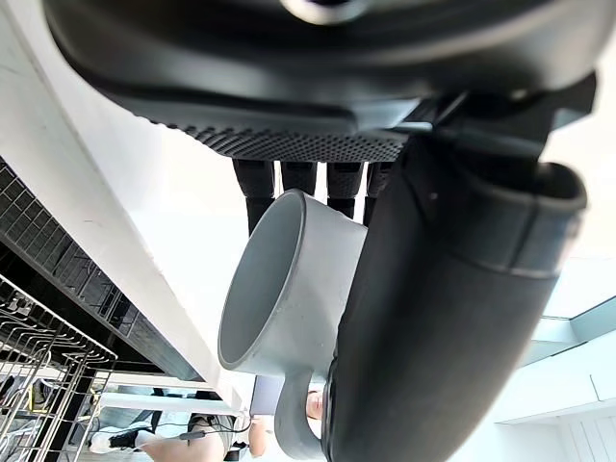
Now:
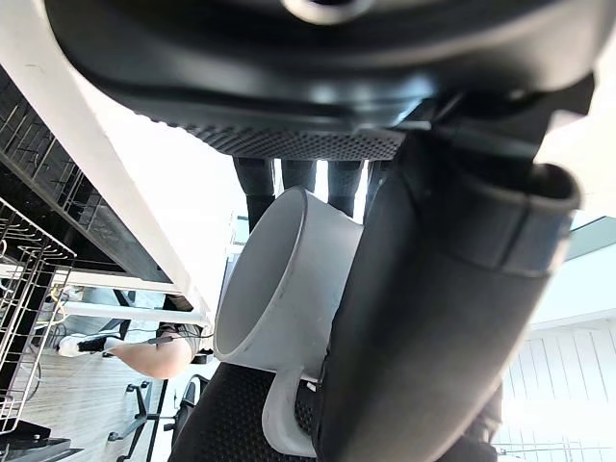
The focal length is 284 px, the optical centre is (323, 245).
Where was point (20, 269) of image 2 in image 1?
[63, 374]
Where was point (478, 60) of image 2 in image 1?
on the gripper
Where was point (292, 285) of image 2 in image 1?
moved
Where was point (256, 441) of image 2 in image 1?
out of view
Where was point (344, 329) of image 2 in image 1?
on the gripper
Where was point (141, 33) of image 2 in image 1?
on the gripper
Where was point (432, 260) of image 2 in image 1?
on the gripper
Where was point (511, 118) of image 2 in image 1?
on the gripper
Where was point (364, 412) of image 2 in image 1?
on the gripper
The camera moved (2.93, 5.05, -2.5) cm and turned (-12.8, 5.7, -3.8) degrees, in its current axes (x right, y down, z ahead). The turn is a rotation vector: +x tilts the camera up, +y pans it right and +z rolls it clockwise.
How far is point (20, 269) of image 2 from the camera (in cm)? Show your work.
Match in image 1: (63, 374)
Lens distortion: too large to triangulate
Depth by eye ≈ 57.4 cm
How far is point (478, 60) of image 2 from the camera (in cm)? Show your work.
Match in image 1: it moves with the camera, so can't triangulate
Depth by eye ≈ 4.0 cm
